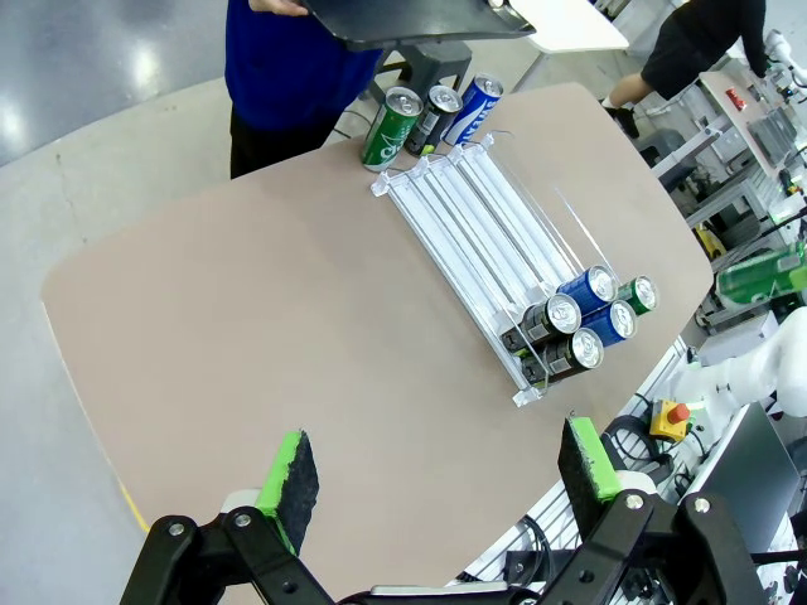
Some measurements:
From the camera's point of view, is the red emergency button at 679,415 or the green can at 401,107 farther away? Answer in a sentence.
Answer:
Of the green can at 401,107 and the red emergency button at 679,415, the more distant from the viewpoint is the red emergency button.
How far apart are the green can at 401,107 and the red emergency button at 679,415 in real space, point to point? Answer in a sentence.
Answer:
Taking depth into account, the green can at 401,107 and the red emergency button at 679,415 are 78 centimetres apart.
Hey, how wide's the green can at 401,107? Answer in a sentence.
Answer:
The real-world width of the green can at 401,107 is close to 5 centimetres.
